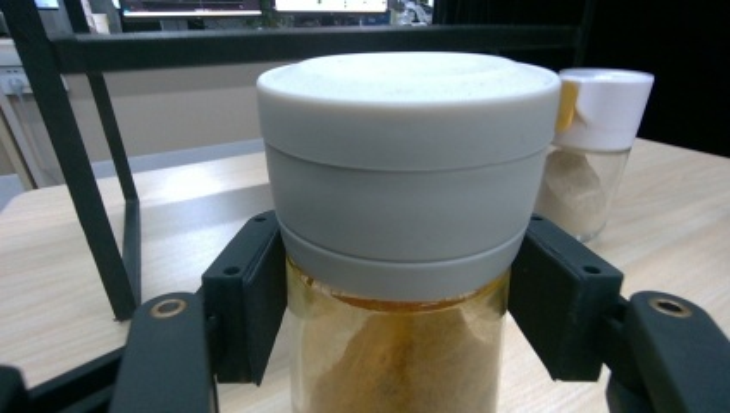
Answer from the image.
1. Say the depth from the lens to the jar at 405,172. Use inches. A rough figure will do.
2 in
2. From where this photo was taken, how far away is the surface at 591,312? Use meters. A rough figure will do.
0.07 m
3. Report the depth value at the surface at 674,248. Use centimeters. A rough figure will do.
28 cm
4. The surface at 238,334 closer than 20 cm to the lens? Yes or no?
yes
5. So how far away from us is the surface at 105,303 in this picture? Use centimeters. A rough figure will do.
24 cm
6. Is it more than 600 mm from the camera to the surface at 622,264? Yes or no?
no
